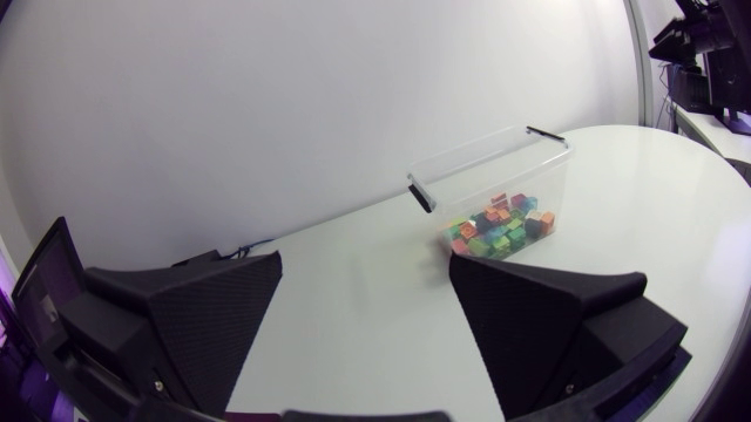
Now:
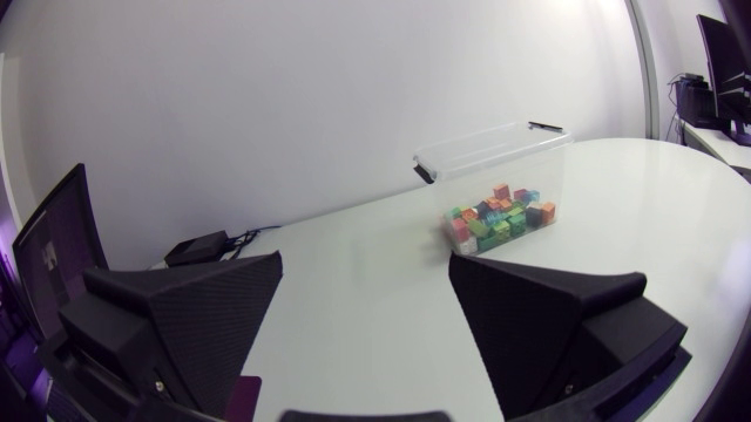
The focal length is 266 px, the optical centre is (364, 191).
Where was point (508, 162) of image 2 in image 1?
[511, 186]
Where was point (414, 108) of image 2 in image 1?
[402, 108]
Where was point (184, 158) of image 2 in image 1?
[167, 179]
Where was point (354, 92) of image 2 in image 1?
[338, 96]
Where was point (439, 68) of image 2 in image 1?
[426, 64]
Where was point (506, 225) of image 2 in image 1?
[506, 241]
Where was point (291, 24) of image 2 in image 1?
[264, 27]
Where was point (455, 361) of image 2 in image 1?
[463, 387]
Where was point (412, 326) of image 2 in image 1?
[419, 353]
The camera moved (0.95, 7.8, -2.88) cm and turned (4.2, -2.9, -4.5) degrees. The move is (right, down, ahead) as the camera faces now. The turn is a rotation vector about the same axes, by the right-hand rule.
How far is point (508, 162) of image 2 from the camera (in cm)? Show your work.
In image 1: (511, 186)
Lens distortion: too large to triangulate
Estimated depth ≈ 35.7 cm
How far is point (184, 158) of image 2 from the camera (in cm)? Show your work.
In image 1: (167, 179)
Lens distortion: too large to triangulate
Estimated depth ≈ 76.2 cm
